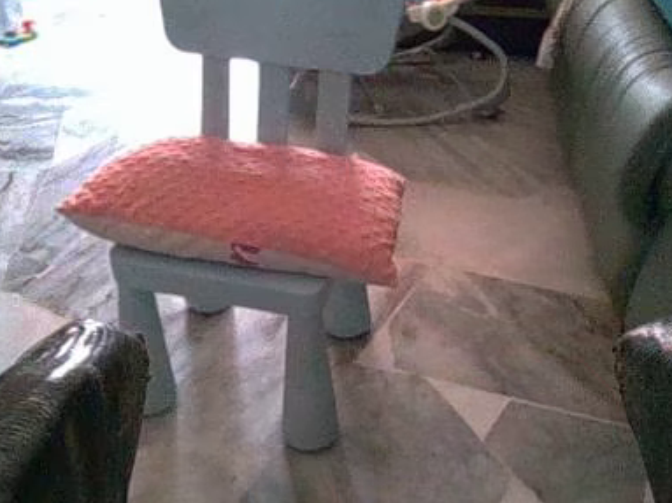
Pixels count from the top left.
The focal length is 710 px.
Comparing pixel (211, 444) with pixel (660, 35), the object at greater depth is pixel (660, 35).
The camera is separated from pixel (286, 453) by 102.1 cm.
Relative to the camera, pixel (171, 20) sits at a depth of 102.9 cm.
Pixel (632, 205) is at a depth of 107.5 cm.
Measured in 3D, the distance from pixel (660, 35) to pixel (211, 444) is 97.3 cm.
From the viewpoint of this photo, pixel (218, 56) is 103.7 cm away.
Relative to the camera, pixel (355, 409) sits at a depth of 109.3 cm.
